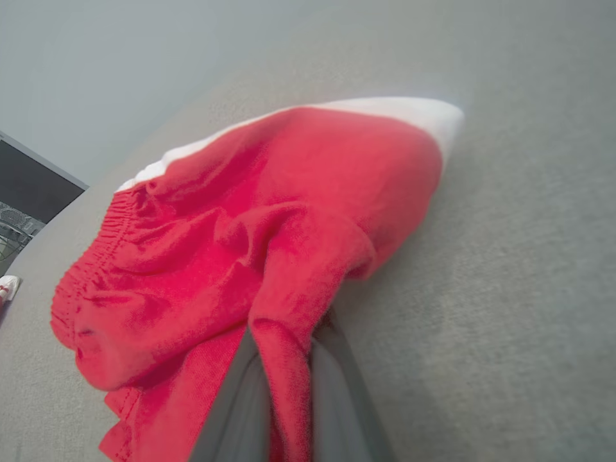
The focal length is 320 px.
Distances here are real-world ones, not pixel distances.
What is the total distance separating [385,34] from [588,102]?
132mm

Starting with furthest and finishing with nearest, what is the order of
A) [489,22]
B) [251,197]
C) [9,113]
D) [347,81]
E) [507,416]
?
[9,113] → [347,81] → [489,22] → [251,197] → [507,416]

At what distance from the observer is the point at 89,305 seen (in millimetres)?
105

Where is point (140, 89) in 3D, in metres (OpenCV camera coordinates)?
(-0.316, -0.268, 0.572)

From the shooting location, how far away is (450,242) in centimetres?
10.8

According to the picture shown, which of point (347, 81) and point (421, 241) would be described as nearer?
point (421, 241)

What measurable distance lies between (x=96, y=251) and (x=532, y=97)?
176mm

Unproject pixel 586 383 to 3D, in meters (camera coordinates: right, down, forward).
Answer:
(0.065, 0.036, 0.075)

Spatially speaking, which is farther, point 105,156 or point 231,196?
point 105,156

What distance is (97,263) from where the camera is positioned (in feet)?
0.381

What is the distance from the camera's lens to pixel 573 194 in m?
0.094

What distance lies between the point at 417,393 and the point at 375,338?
0.020 meters

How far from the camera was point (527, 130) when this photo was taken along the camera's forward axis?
0.111 m

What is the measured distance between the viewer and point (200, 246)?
11.2 centimetres

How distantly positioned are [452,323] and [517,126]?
7.4 centimetres

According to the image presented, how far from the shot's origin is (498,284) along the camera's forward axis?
0.094 metres

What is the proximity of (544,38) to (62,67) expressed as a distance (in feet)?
2.255

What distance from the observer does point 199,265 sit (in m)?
0.109

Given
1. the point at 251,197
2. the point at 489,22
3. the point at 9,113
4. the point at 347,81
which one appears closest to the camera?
the point at 251,197

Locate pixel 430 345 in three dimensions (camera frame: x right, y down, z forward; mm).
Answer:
(36, 34, 96)

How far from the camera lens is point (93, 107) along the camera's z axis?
1.894ft

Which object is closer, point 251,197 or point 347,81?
point 251,197
